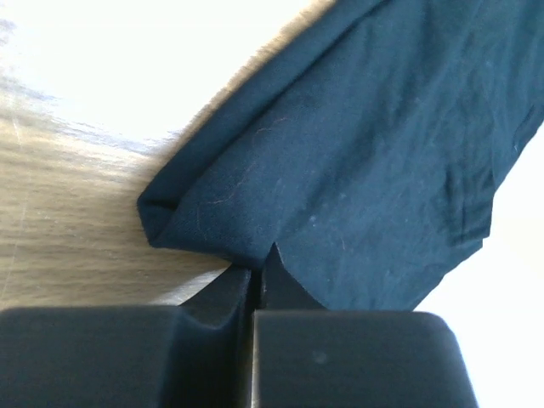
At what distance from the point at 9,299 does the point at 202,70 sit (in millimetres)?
87

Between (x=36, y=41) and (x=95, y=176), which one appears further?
(x=95, y=176)

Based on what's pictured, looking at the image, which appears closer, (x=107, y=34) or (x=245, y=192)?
(x=107, y=34)

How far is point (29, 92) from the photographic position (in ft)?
0.25

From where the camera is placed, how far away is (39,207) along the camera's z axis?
88 mm

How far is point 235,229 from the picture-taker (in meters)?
0.13

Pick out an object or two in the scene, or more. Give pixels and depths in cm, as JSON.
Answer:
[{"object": "t-shirt", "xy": [356, 154], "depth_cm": 16.9}]

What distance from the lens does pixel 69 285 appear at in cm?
10.2

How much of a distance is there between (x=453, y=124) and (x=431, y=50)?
72 millimetres

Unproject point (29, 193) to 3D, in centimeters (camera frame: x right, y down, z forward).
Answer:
(-6.4, -0.4, 8.5)

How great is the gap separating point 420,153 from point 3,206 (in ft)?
0.69

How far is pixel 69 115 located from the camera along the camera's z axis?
0.08 meters

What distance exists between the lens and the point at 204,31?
0.10 metres

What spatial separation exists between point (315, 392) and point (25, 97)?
8.9 cm

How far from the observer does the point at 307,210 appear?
158mm

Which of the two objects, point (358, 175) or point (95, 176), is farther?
point (358, 175)

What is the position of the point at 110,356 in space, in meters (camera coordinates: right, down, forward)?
(-0.015, 0.014, 0.031)

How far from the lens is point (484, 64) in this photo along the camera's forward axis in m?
0.23
